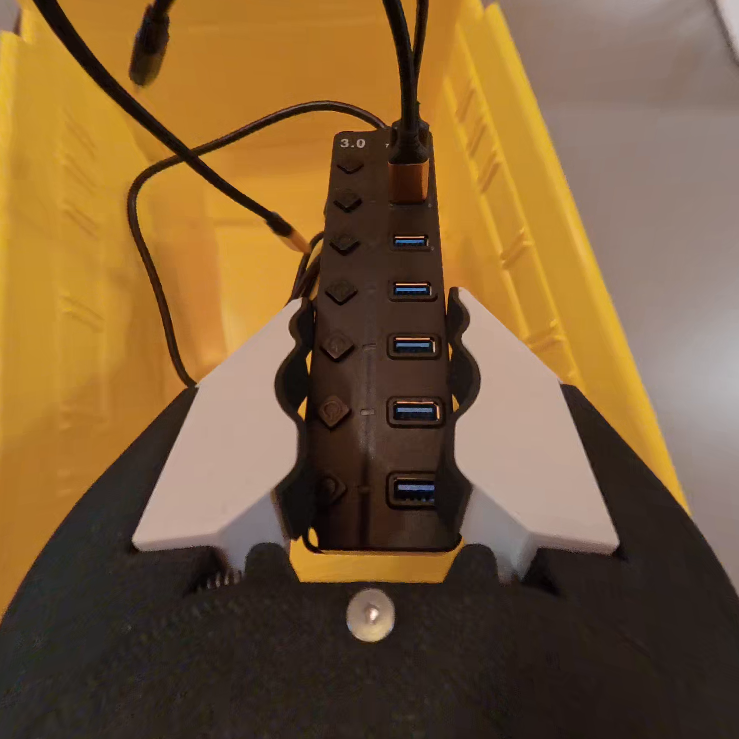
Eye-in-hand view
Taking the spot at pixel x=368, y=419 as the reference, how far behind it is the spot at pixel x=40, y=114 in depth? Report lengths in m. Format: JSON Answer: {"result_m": 0.042}
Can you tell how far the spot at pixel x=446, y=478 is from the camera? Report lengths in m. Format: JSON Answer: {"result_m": 0.078}
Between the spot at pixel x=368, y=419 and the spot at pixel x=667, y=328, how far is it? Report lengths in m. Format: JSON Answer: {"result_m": 0.248}
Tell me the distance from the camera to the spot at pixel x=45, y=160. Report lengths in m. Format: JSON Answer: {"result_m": 0.163}
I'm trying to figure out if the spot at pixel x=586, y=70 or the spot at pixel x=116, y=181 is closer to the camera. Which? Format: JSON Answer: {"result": "spot at pixel x=116, y=181"}
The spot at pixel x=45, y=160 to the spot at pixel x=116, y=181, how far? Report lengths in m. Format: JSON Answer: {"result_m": 0.054}
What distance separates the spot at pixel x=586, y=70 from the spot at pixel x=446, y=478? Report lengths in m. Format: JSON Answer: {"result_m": 0.386}
